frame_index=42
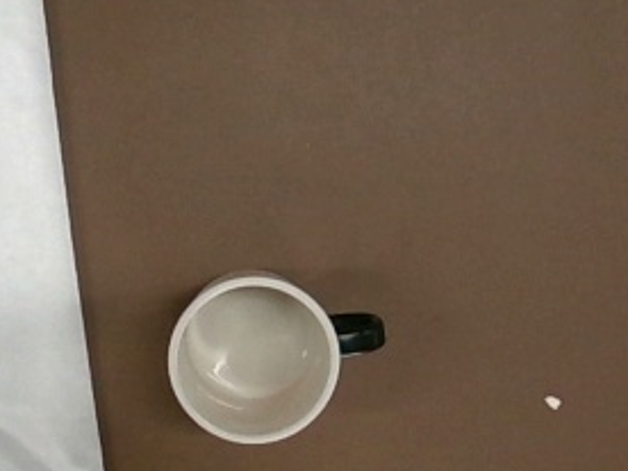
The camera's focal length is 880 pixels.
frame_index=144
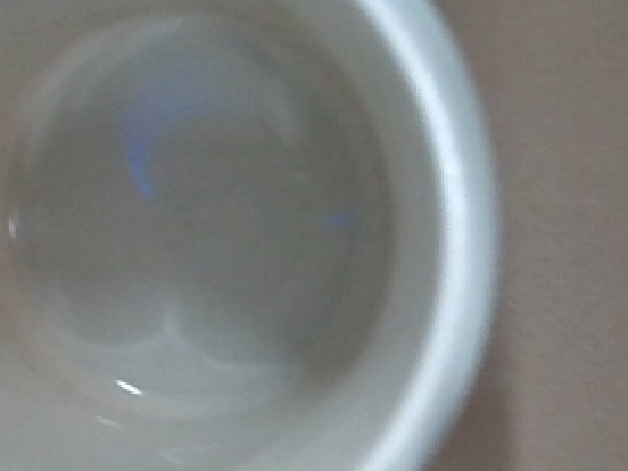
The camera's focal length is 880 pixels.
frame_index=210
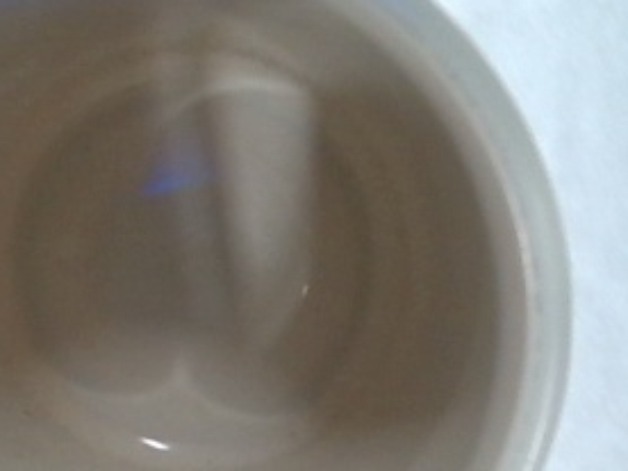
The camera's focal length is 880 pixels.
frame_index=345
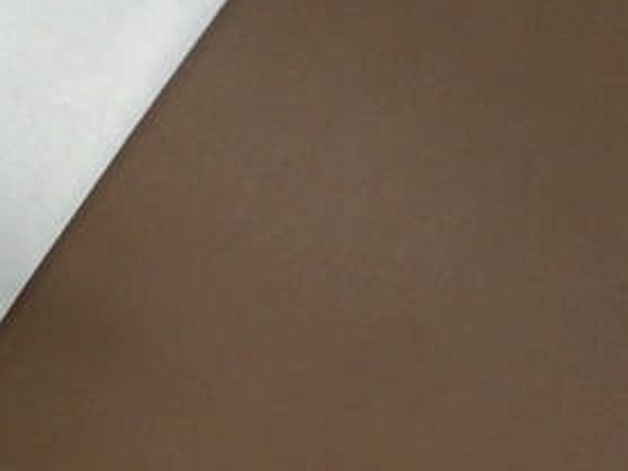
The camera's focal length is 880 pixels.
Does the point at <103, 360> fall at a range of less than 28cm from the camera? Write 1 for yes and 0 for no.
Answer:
0
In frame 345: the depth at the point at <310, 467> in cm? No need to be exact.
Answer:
approx. 58cm
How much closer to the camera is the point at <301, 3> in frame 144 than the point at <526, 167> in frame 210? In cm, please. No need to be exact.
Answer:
3cm
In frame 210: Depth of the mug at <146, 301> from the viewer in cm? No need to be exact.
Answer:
approx. 18cm
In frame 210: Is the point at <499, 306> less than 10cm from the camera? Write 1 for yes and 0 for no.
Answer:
0
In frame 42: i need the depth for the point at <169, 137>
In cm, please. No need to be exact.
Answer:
approx. 55cm
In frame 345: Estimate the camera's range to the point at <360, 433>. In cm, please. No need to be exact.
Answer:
approx. 59cm
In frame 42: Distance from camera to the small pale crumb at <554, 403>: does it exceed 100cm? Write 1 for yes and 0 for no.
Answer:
0
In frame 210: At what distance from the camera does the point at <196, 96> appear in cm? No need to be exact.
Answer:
approx. 17cm
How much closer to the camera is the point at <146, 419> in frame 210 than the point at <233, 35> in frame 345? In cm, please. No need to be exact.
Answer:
38cm
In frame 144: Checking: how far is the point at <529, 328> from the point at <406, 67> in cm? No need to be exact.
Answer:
approx. 7cm
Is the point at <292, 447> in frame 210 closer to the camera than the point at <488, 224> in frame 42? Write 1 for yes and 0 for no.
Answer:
1
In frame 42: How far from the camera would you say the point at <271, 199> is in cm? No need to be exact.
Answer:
approx. 56cm
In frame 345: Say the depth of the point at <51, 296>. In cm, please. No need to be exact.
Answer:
approx. 55cm
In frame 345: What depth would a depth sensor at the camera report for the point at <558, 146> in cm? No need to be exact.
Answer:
approx. 59cm
